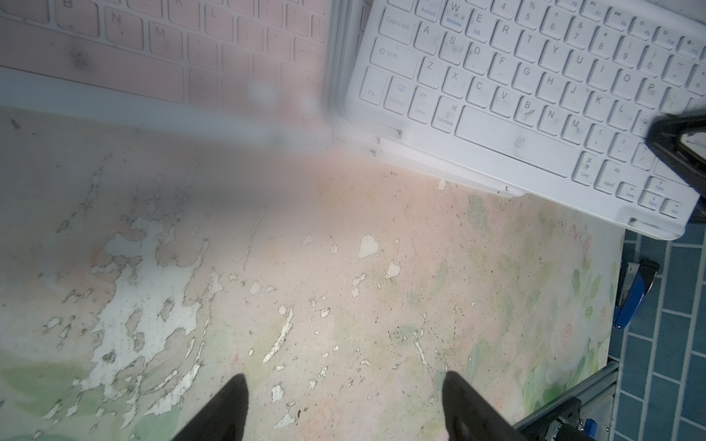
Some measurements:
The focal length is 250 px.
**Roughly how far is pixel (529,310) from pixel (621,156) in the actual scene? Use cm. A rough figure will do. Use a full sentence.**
Between pixel (529,310) and pixel (621,156), the distance is 23cm.

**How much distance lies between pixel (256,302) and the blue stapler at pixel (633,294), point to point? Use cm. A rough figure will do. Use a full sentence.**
The estimated distance from the blue stapler at pixel (633,294) to pixel (256,302) is 74cm.

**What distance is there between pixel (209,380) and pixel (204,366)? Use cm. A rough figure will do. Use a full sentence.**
The distance separating pixel (209,380) and pixel (204,366) is roughly 1cm.

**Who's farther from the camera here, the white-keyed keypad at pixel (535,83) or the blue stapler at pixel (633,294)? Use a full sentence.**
In terms of distance to the camera, between the white-keyed keypad at pixel (535,83) and the blue stapler at pixel (633,294) the larger belongs to the blue stapler.

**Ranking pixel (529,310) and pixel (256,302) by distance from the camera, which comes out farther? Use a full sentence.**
As for pixel (529,310) and pixel (256,302), the farther away is pixel (529,310).

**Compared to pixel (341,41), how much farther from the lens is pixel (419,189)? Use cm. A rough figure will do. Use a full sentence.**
Compared with pixel (341,41), pixel (419,189) is farther from the lens by 6cm.

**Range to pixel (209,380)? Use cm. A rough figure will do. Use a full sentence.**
In camera coordinates, pixel (209,380) has a depth of 16cm.

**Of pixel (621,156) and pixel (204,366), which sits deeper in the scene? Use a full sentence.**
Measured from the camera, the farther of pixel (621,156) and pixel (204,366) is pixel (621,156).

